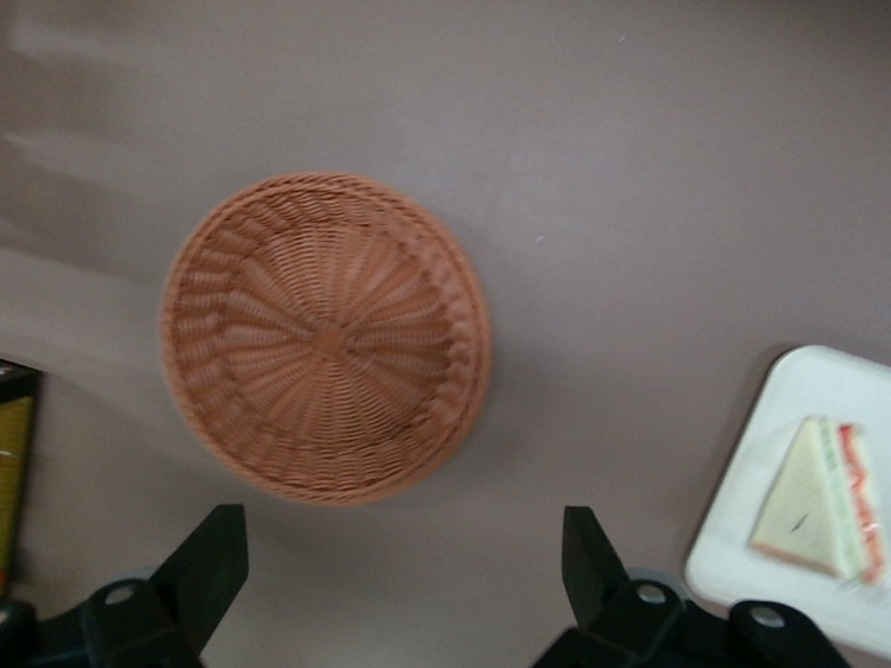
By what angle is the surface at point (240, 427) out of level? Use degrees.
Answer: 52 degrees
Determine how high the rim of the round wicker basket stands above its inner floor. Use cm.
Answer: 4.4 centimetres
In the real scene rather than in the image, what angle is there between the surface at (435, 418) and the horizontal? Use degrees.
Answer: 48 degrees
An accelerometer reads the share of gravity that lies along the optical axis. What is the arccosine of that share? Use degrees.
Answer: 10 degrees
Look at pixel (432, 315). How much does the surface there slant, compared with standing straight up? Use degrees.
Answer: 86 degrees
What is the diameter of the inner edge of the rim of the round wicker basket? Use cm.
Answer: 27.5 centimetres
